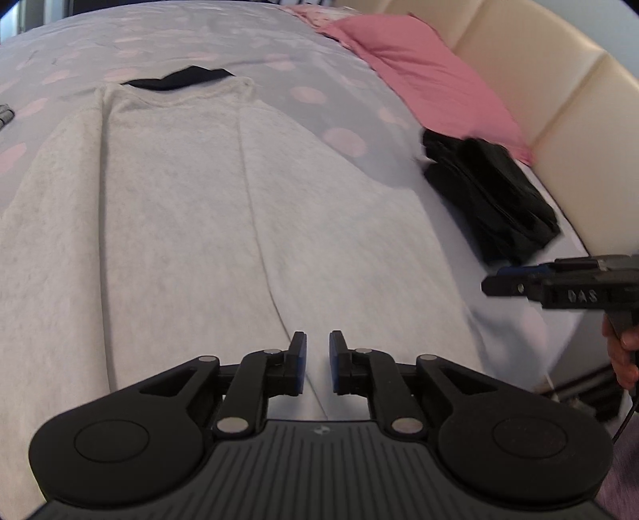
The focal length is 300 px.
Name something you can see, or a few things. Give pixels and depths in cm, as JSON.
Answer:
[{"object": "pale garment", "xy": [167, 208], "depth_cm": 25.0}]

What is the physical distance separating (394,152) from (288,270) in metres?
0.32

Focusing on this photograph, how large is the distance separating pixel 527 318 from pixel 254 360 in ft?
1.38

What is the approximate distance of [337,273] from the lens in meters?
0.26

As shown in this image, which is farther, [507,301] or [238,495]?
[507,301]

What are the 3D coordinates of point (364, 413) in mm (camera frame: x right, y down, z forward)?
(30, 105, 196)

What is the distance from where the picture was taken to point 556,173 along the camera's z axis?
0.69 meters

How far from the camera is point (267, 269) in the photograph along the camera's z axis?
0.817 ft

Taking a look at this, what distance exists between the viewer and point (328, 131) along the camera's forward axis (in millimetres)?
424

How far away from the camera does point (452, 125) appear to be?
59.0 cm

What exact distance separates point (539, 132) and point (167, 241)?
1034 millimetres

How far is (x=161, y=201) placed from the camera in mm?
251

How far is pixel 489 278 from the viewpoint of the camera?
212 mm

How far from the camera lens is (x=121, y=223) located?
22.4 cm

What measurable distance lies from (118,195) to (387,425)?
0.30 m

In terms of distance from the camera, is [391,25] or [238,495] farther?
[391,25]

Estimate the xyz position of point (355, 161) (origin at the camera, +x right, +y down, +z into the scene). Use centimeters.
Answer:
(4.6, -14.8, 39.9)

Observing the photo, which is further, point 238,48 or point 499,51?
point 499,51
